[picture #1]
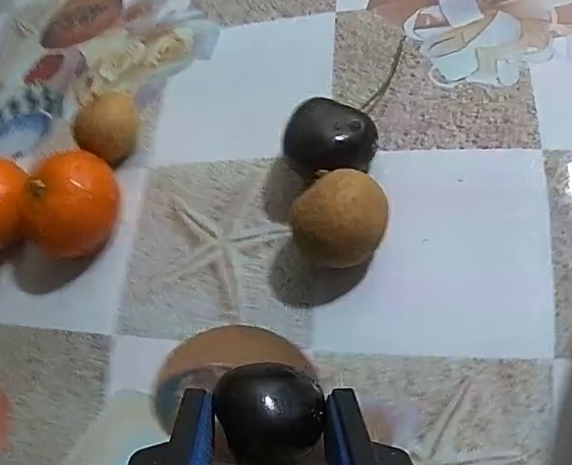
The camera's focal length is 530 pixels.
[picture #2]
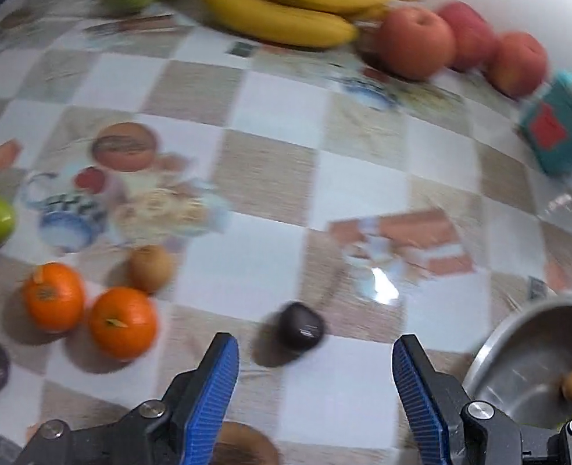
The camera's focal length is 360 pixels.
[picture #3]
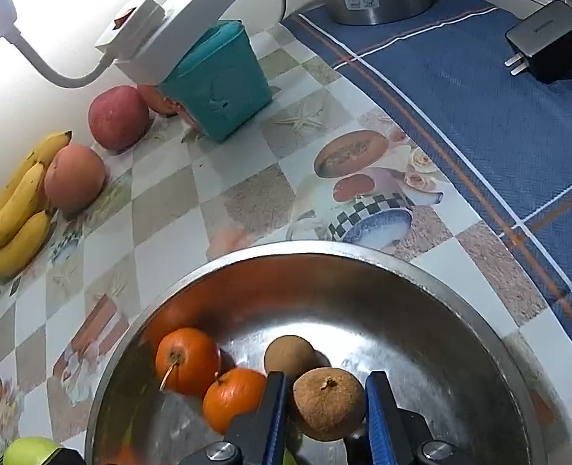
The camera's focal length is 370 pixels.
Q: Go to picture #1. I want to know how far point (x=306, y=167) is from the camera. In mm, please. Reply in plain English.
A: From the look of it, point (x=306, y=167) is 149 mm from the camera.
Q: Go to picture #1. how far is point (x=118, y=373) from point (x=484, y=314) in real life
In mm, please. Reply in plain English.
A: Straight-line distance, point (x=484, y=314) to point (x=118, y=373): 113 mm.
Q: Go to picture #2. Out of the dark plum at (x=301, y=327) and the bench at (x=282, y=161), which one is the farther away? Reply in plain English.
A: When the dark plum at (x=301, y=327) and the bench at (x=282, y=161) are compared by camera distance, the farther is the bench.
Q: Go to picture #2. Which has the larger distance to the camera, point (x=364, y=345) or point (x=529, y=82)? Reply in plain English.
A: Looking at point (x=364, y=345) and point (x=529, y=82), the one further back is point (x=529, y=82).
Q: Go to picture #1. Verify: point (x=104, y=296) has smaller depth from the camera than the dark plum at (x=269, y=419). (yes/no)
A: No.
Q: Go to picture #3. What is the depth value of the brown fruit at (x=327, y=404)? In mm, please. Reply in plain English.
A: Relative to the camera, the brown fruit at (x=327, y=404) sits at a depth of 102 mm.
